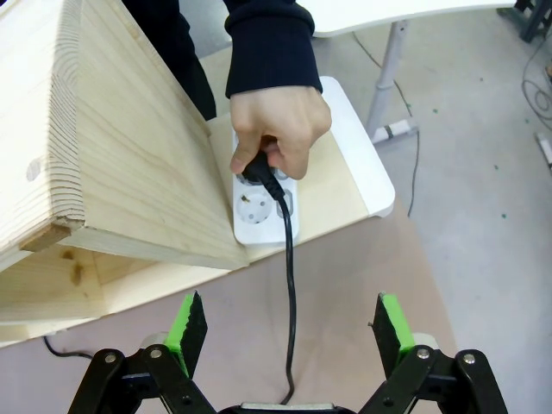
how far away is the white power strip seen at x=263, y=208 from the camera in this shot
Tell me briefly. Answer: Roughly 334 mm from the viewpoint.
Distance of the white power strip seen at x=263, y=208 relative to the spot at x=33, y=152? Tell me briefly. Answer: approx 260 mm
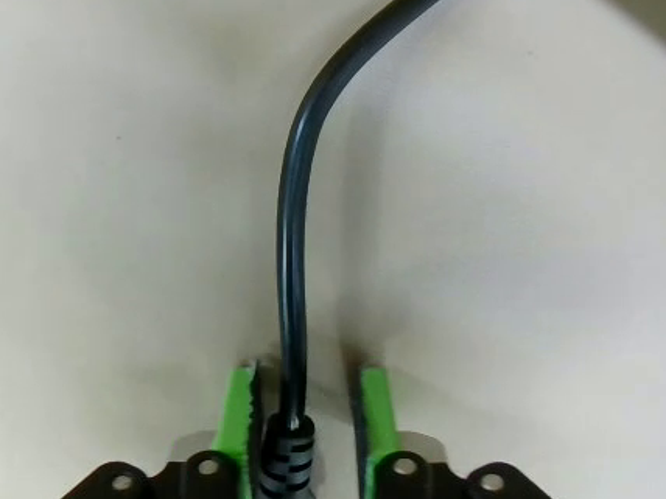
how far away is the spot at x=159, y=493 from the camera in this shot
Tell me briefly. Answer: Roughly 95 mm from the viewpoint.
Distance of the spot at x=14, y=25 relative to the spot at x=235, y=108? Tell me briefly. Answer: approx 65 mm
